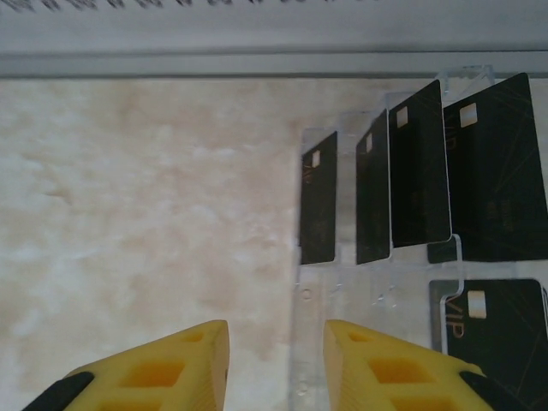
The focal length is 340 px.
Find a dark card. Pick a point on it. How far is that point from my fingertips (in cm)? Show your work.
Where the fingertips would meet: pixel (276, 336), depth ≈ 9.3 cm
Dark card: pixel (318, 184), depth ≈ 23.2 cm
Forward = object depth - fingertip depth = 23.2 - 9.3 = 13.9 cm
Right of the fingertips ≈ 3.0 cm
Down from the fingertips ≈ -5.2 cm
Total distance = √(forward² + right² + down²) = √(13.9² + 3.0² + (-5.2)²) = 15.1 cm
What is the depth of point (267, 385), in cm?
23.2
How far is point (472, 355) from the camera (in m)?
0.14
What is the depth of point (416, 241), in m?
0.17
